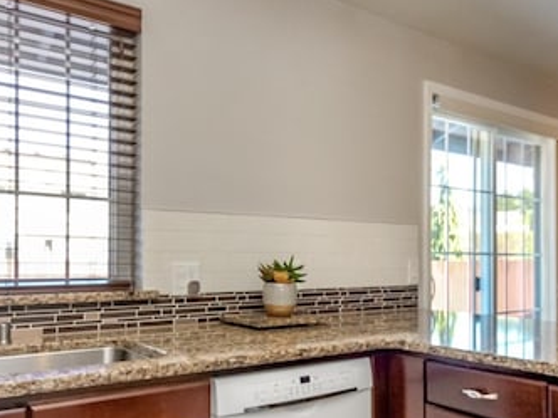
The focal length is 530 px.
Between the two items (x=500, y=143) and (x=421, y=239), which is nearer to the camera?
(x=421, y=239)

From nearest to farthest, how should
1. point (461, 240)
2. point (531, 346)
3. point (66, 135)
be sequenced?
1. point (531, 346)
2. point (66, 135)
3. point (461, 240)

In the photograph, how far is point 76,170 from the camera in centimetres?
180

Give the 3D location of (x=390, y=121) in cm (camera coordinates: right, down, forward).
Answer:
(55, -43, 278)

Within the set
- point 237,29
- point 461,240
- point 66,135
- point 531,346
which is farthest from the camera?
point 461,240

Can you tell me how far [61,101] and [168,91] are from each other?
397mm

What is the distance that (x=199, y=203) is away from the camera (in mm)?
2041

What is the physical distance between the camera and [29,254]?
166 centimetres

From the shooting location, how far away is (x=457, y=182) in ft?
10.6

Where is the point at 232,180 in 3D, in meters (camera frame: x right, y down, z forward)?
(-0.19, -0.11, 2.15)

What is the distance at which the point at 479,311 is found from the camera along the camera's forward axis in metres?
3.25

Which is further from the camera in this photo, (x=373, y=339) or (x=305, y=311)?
(x=305, y=311)

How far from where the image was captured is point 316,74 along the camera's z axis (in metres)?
2.49

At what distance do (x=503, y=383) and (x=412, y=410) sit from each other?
0.32m

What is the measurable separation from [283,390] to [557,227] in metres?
3.02

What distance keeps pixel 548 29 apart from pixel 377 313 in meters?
1.87

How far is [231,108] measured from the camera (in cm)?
217

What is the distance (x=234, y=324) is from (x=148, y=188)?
1.94 feet

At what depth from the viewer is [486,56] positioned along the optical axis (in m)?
3.32

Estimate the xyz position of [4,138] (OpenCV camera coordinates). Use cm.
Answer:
(-89, -23, 166)

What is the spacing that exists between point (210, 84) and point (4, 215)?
36.6 inches

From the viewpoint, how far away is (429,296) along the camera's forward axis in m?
2.88
